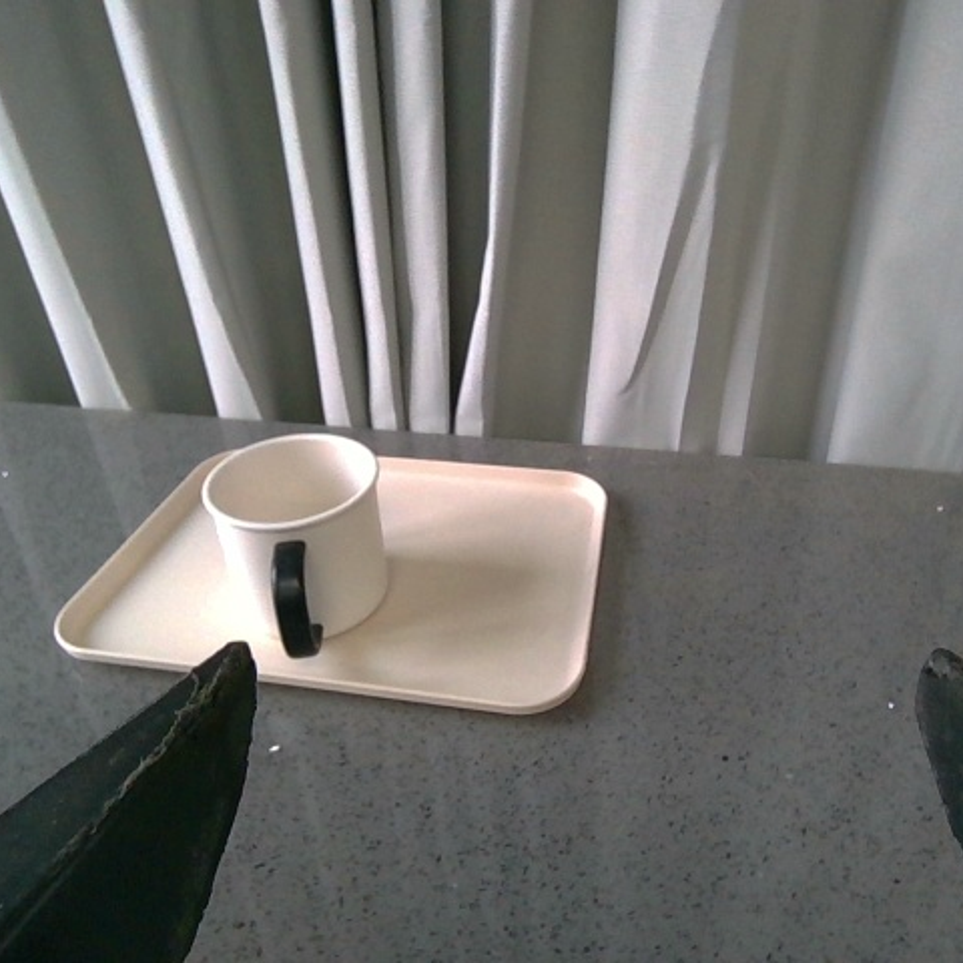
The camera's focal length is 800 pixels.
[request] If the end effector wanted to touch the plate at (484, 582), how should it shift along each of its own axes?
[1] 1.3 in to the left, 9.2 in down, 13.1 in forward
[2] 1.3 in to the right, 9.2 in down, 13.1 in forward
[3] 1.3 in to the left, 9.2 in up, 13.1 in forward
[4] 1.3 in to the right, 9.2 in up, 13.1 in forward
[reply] 1
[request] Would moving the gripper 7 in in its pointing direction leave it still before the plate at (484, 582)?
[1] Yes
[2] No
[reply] 1
